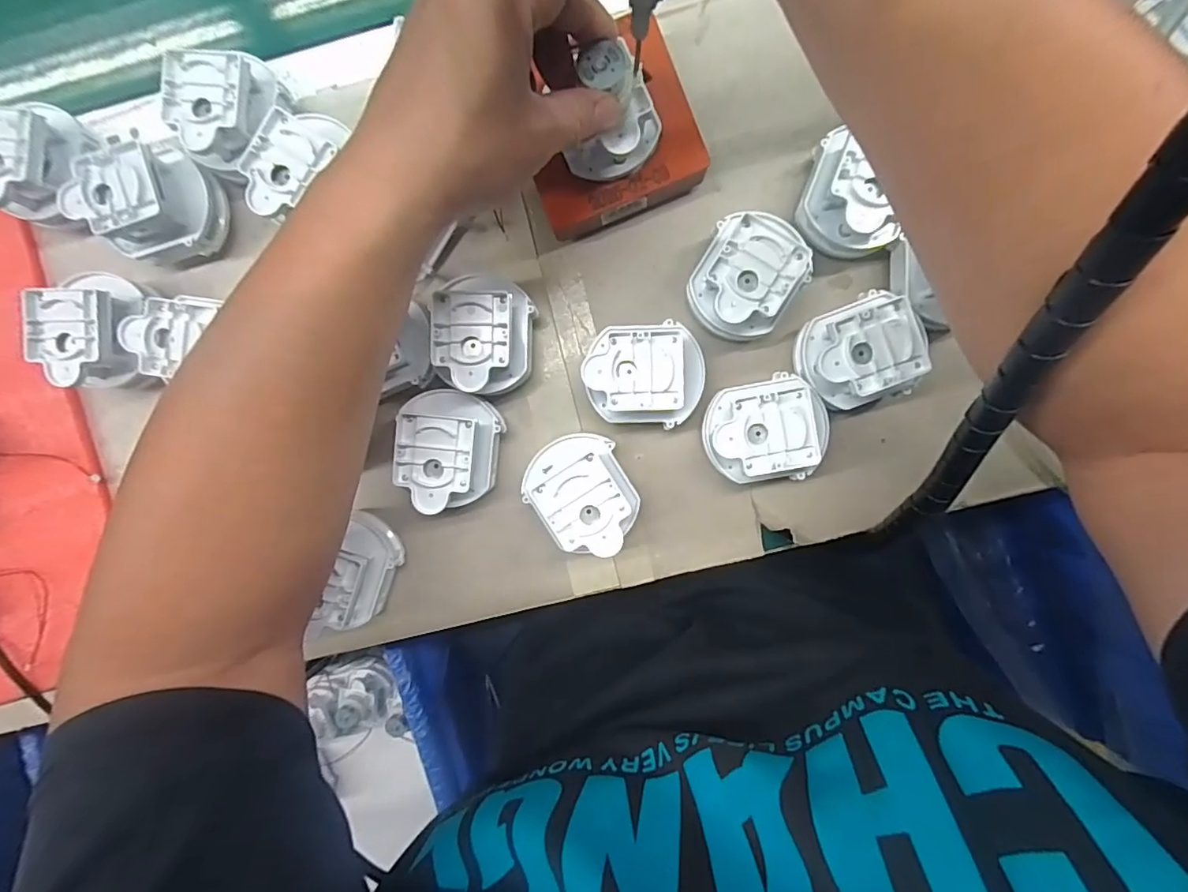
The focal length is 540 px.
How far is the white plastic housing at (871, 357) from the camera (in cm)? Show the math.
Endpoints: (798, 374), (917, 316)
True size: about 7.8 cm
Apparent size = sqrt((917 - 798)^2 + (374 - 316)^2) = 132 px
Depth = focal length * true size / apparent size = 540 * 7.8 / 132 = 31.9 cm
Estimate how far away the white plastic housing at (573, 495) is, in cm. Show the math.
Endpoints: (580, 433), (580, 554)
True size: about 7.3 cm
Apparent size = 554 - 433 = 121 px
Depth = focal length * true size / apparent size = 540 * 7.3 / 121 = 32.6 cm
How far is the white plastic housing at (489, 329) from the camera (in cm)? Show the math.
Endpoints: (482, 276), (482, 396)
True size: about 7.3 cm
Apparent size = 396 - 276 = 120 px
Depth = focal length * true size / apparent size = 540 * 7.3 / 120 = 32.9 cm
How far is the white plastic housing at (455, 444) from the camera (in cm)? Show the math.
Endpoints: (438, 388), (437, 514)
True size: about 7.7 cm
Apparent size = sqrt((438 - 437)^2 + (514 - 388)^2) = 126 px
Depth = focal length * true size / apparent size = 540 * 7.7 / 126 = 33.0 cm
